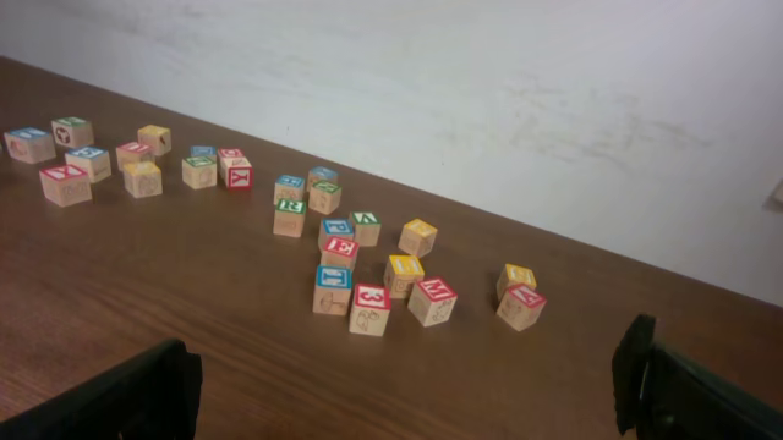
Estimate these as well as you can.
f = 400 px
- If this image were shown on a transparent display and viewed from its front, is the blue-faced cube @ 91,158 to the left or right of the block @ 371,304?
1) right 2) left
- 2)
- To find the blue-faced cube @ 91,158 in a copy of this photo rotated 180 degrees, should you look on the right or left?
1) right 2) left
- 1)
